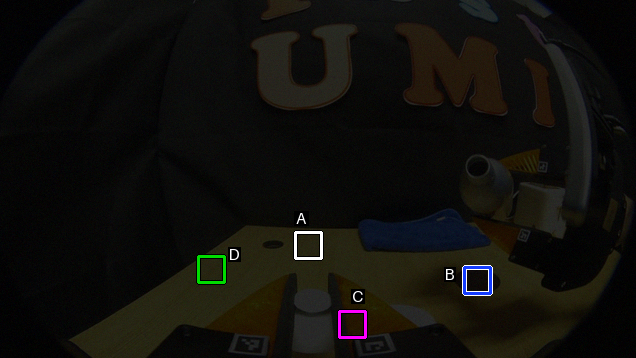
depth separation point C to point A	46 centimeters
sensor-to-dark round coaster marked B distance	27 centimeters
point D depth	37 centimeters
